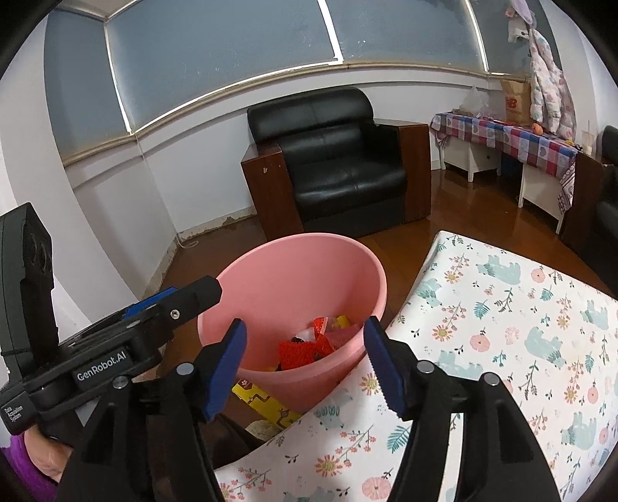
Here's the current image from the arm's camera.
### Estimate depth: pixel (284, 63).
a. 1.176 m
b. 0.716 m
a. 1.176 m

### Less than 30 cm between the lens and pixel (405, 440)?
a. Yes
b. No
a. Yes

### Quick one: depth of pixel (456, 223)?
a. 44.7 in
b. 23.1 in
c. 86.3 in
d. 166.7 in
a. 44.7 in

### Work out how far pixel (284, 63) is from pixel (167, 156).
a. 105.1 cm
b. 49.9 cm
a. 105.1 cm

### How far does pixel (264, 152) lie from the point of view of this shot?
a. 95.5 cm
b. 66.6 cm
a. 95.5 cm

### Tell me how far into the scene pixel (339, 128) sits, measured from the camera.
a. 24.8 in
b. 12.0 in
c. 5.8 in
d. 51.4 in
d. 51.4 in

